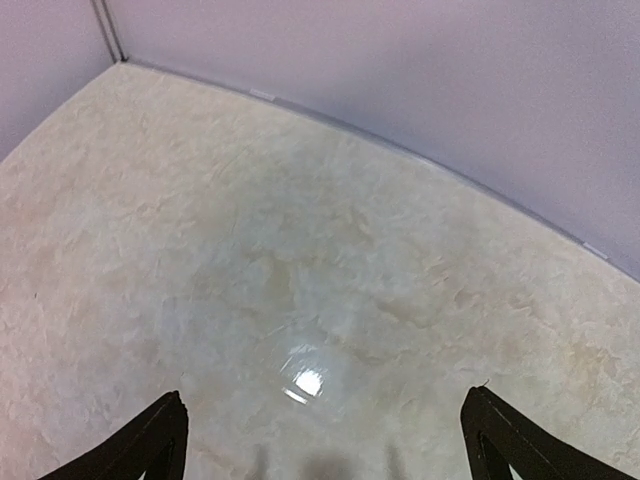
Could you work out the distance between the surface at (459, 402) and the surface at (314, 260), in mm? about 187 millimetres
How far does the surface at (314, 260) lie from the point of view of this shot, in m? about 0.32 metres
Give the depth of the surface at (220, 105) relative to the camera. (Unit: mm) about 450 millimetres
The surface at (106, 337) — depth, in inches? about 11 inches
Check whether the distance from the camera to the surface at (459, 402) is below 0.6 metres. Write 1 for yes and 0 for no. 1
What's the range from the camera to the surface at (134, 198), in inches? about 14 inches
